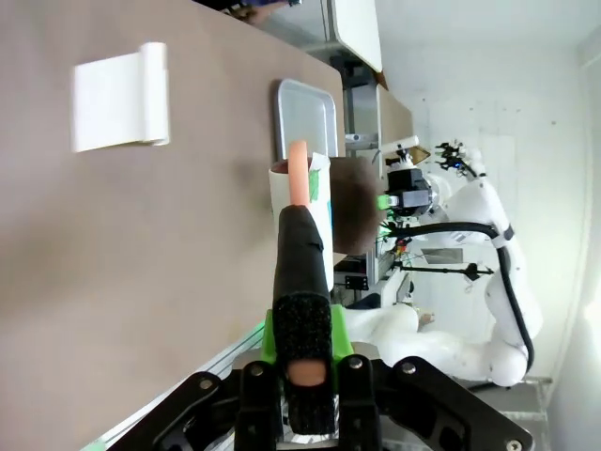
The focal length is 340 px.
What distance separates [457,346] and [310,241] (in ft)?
2.712

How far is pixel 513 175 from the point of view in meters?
3.109

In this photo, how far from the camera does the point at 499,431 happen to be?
0.071m

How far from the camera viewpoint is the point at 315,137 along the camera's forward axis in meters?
0.843

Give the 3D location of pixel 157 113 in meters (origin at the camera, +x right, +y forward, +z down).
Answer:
(-0.153, 0.307, -0.133)

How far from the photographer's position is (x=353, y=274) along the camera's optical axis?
2.211m

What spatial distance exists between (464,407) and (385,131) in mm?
2022

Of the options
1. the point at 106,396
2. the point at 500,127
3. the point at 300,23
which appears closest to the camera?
the point at 106,396

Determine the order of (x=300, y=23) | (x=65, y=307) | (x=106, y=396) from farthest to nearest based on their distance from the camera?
(x=300, y=23), (x=106, y=396), (x=65, y=307)

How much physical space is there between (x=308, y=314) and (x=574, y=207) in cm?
398.7

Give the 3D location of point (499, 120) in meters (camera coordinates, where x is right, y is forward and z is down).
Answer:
(2.021, 3.019, -1.284)

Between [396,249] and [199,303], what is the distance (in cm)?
197.4

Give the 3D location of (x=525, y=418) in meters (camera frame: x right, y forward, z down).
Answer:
(2.553, 3.010, 2.052)

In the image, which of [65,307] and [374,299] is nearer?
[65,307]

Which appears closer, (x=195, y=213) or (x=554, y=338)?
(x=195, y=213)

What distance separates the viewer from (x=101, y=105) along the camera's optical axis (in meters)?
0.303

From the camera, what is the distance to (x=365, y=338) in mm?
930

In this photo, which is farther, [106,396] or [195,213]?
[195,213]

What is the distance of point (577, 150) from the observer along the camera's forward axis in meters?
2.676

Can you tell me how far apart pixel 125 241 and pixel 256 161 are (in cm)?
31.8

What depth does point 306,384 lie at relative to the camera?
11.1cm

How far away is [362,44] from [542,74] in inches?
109.77

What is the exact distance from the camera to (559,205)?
9.609 feet
